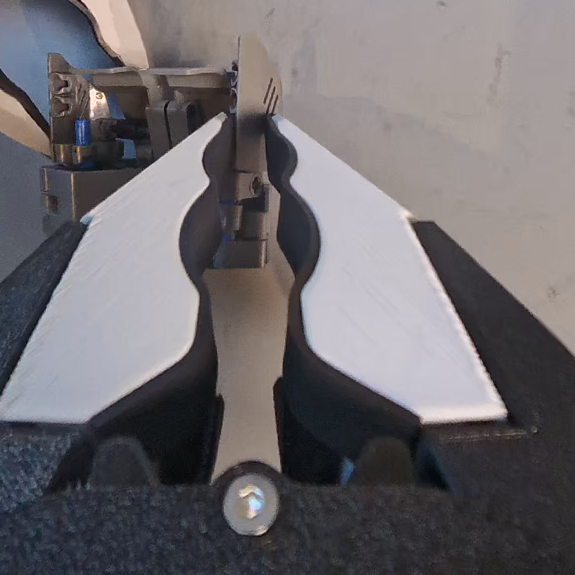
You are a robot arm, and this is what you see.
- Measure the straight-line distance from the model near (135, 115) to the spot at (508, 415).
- 5.4 inches
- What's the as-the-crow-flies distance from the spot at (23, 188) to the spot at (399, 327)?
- 8.4 inches
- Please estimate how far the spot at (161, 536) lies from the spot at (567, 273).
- 5.4 inches
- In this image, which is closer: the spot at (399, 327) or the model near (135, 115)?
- The spot at (399, 327)
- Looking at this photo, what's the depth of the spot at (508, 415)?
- 2.8 inches
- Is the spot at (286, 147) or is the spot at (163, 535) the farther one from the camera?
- The spot at (286, 147)
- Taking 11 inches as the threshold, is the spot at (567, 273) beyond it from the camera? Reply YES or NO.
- NO
